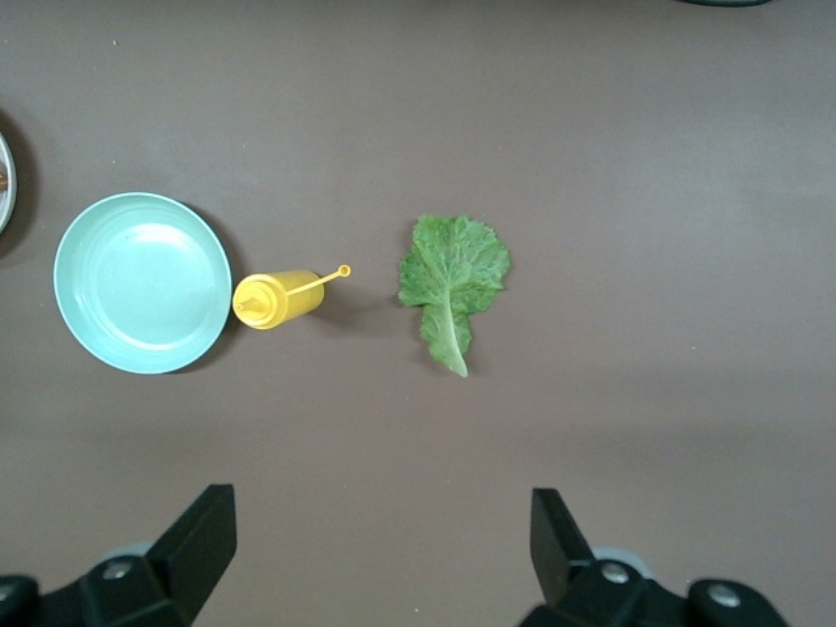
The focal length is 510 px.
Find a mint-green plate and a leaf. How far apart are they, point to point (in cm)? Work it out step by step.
Mint-green plate: at (144, 277), depth ≈ 56.6 cm
Leaf: at (457, 261), depth ≈ 54.0 cm
Offset across the image ≈ 35.1 cm
Depth offset = 56.6 - 54.0 = 2.6 cm
Total distance = √(offset across the image² + depth offset²) = √(35.1² + 2.6²) = 35.2 cm
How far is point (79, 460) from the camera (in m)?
0.604
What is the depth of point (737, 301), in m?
0.552
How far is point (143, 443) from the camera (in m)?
0.598
